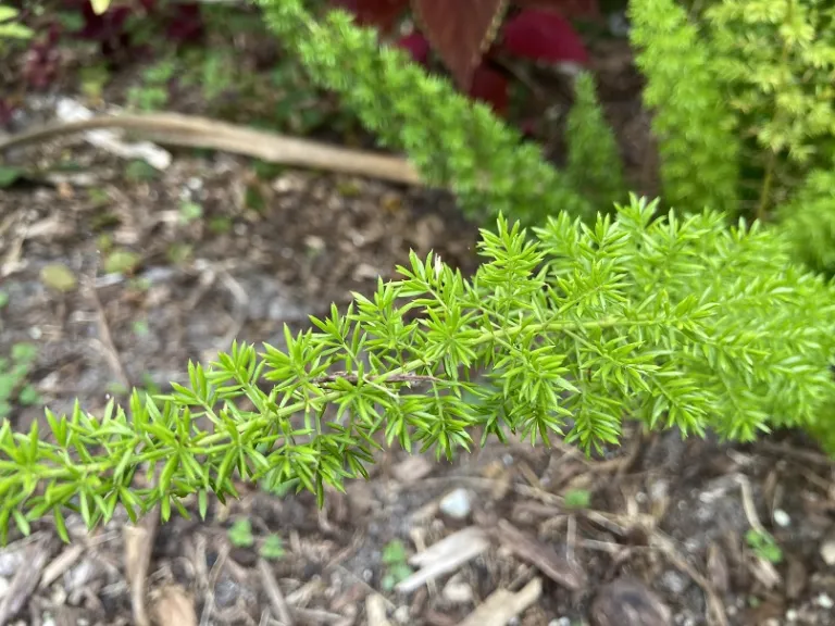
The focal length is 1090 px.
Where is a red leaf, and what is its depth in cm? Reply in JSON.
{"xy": [543, 38], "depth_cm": 92.6}
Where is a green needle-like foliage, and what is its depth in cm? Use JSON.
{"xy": [593, 148], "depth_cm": 88.4}
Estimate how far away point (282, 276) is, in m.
0.952
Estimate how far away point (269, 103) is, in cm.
107.4
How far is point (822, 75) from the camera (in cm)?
73.5
